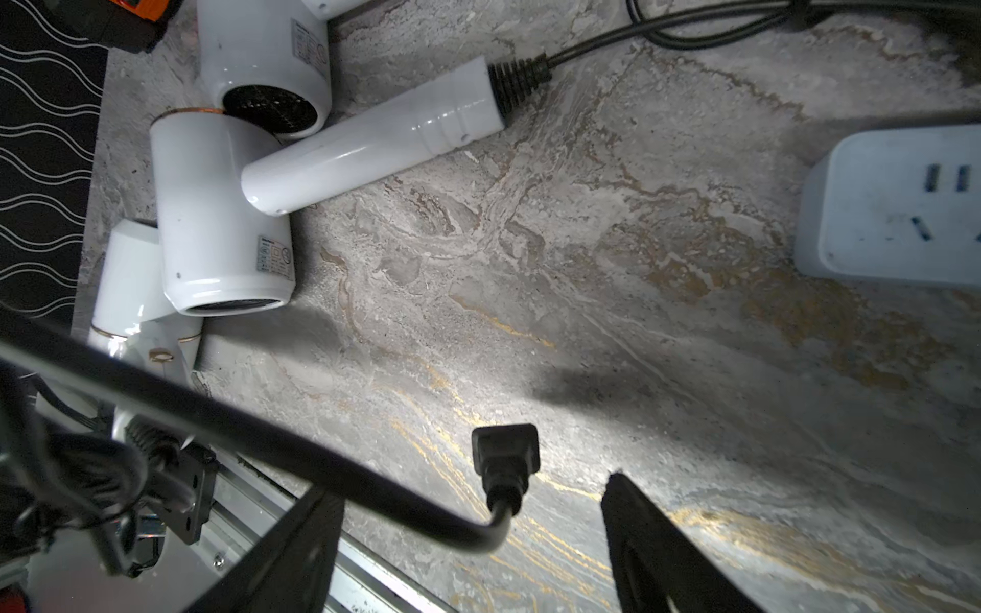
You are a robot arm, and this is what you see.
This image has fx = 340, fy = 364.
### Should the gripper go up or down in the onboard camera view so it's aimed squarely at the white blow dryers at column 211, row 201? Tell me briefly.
Up, in the camera frame.

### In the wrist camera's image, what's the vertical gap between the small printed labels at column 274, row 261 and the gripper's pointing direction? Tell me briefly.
That's 0.5 cm up, gripper frame.

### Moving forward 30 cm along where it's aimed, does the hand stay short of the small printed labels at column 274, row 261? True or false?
false

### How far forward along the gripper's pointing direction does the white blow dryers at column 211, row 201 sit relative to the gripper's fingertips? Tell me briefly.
Still 15.7 cm.

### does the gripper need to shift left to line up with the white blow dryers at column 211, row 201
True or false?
true

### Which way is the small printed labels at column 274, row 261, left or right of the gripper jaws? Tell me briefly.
Left!

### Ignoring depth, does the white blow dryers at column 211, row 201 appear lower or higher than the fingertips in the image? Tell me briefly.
In the image, the white blow dryers at column 211, row 201 appears higher than the fingertips.

